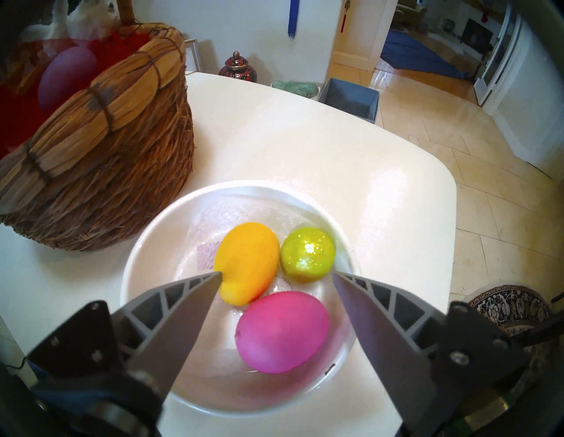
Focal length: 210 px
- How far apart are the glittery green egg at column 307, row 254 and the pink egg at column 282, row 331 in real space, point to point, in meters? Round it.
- The distance is about 0.05 meters.
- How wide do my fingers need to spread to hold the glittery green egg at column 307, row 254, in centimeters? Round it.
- About 4 centimeters, judging by the image.
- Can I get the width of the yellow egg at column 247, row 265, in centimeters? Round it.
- About 4 centimeters.
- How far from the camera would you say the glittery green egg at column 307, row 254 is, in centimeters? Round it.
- That's 13 centimeters.
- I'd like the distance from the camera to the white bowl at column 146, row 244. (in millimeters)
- Maybe 129 millimeters.
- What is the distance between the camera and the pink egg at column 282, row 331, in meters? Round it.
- Roughly 0.10 meters from the viewpoint.
